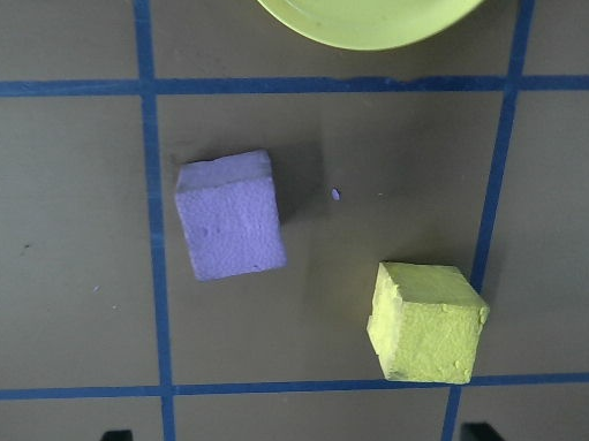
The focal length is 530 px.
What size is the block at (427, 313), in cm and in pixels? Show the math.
Actual size ~ 8.0 cm
Edge pixels: (423, 381), (431, 265)
Size in pixels = sqrt((431 - 423)**2 + (381 - 265)**2) = 116 px
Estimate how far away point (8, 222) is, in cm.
36.2
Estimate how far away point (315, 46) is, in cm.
32.3
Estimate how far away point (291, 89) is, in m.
0.33
